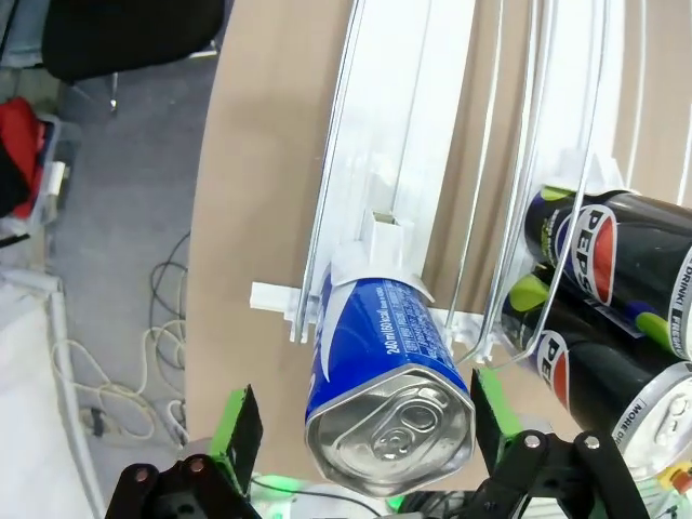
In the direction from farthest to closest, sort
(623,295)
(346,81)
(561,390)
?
(346,81) > (561,390) > (623,295)

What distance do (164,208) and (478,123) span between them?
3.719 ft

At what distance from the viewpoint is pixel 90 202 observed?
110.0 cm

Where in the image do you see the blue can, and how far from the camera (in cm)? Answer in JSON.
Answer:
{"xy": [378, 358], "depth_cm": 10.8}

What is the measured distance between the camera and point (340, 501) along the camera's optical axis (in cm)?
43.5

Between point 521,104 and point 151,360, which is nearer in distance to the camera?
point 521,104

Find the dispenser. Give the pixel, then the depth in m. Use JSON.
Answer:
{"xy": [400, 130], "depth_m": 0.212}

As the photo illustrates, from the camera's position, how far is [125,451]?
1400 mm

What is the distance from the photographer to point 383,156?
0.217 meters

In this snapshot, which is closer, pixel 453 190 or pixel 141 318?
pixel 453 190

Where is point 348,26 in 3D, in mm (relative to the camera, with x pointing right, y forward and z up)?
(-3, 191, 145)

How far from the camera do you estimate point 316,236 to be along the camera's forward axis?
229 millimetres

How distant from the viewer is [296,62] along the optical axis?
0.200 metres

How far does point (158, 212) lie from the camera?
3.683ft

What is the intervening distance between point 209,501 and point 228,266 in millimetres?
173

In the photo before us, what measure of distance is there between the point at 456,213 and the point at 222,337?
17.3 centimetres

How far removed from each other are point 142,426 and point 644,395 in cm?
167.1

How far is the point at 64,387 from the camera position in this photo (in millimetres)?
1272

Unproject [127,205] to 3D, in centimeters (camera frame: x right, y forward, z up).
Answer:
(-74.0, 111.1, 24.0)
